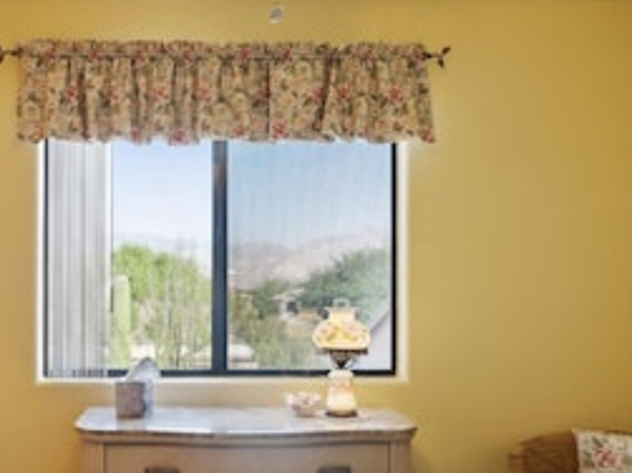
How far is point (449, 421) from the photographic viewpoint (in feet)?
10.4

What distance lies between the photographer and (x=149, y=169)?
3.26 metres

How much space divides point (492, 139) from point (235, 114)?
111cm

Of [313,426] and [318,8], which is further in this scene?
[318,8]

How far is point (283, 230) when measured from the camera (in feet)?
10.9

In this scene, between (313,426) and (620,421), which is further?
(620,421)

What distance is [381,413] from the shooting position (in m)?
2.97

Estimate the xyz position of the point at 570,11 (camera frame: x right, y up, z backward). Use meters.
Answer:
(1.04, 0.93, -3.47)

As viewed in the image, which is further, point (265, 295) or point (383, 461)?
point (265, 295)

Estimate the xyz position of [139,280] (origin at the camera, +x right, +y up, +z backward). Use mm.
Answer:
(-793, -199, -3163)

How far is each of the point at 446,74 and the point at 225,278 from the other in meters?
1.28

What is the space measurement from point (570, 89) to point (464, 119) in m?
0.47

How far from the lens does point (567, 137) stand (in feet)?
11.2

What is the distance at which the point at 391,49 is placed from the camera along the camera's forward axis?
10.7ft

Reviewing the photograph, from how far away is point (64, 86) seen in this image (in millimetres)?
2975

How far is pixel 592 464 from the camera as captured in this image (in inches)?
118

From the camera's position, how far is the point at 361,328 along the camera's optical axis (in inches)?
118

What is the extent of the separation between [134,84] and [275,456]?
5.31ft

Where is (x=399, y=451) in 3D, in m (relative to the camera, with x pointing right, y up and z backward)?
(0.30, -0.80, -2.66)

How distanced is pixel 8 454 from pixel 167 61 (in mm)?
1773

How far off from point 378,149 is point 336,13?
60 cm
